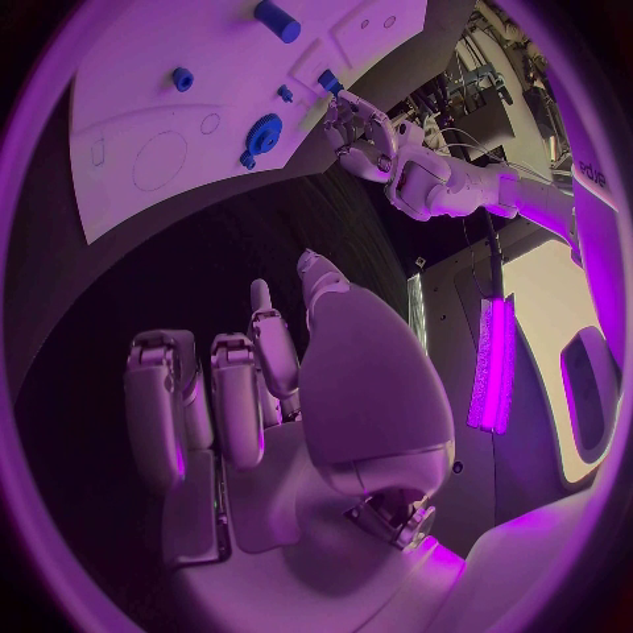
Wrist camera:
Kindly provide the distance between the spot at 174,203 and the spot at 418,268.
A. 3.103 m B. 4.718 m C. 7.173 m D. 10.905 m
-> A.
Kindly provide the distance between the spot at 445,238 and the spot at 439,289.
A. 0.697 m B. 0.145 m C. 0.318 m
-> A.
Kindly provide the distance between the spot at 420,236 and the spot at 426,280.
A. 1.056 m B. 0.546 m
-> B.
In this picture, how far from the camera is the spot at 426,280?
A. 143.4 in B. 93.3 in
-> B.
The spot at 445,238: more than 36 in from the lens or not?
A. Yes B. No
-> A.
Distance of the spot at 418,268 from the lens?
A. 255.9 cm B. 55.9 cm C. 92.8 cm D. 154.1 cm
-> A.
